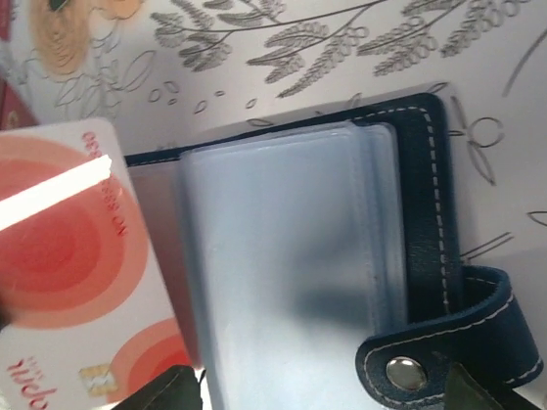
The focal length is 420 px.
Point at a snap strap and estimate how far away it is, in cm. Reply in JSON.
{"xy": [479, 338], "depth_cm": 8.8}
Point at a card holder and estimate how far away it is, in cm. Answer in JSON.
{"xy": [404, 322], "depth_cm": 10.3}
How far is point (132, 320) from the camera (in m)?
0.12
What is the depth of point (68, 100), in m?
0.17
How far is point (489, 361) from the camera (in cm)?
8.9
